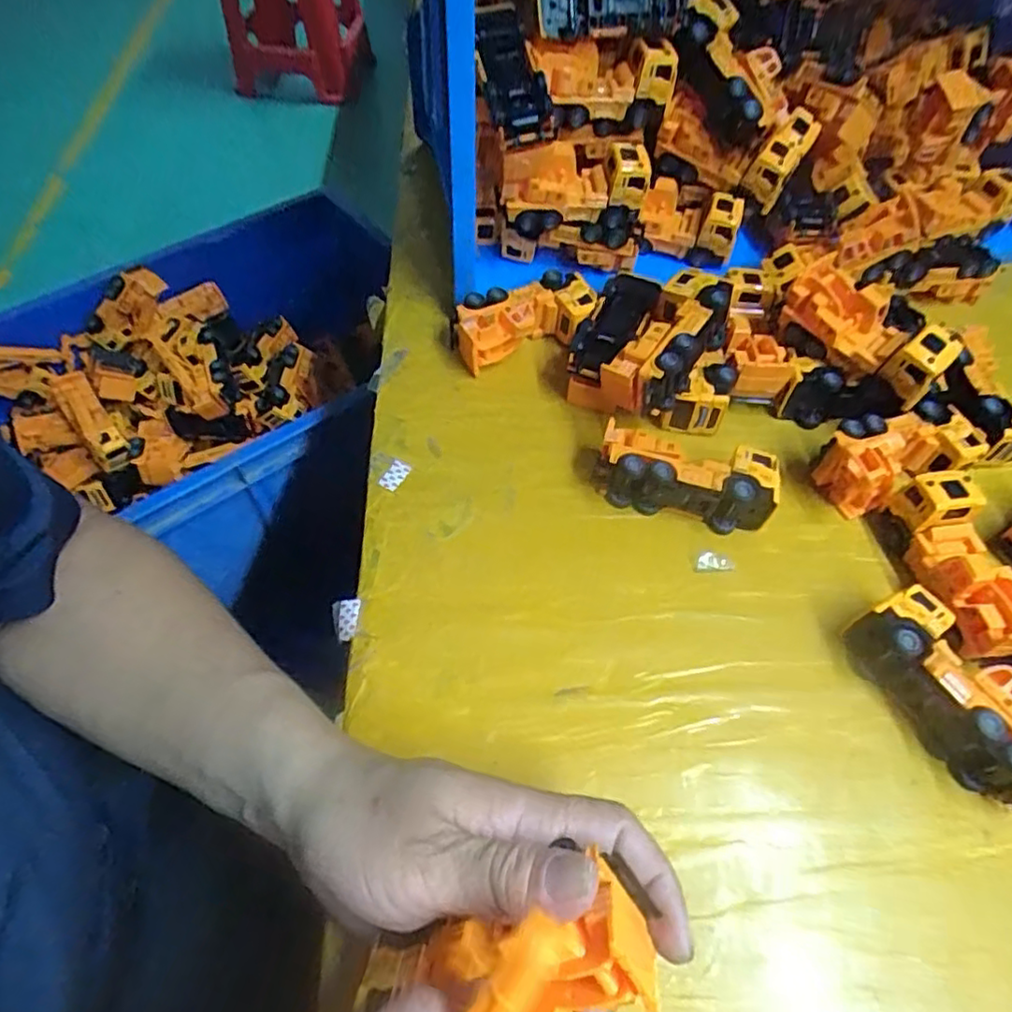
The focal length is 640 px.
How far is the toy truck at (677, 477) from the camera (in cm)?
37.7
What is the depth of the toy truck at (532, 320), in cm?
44.7
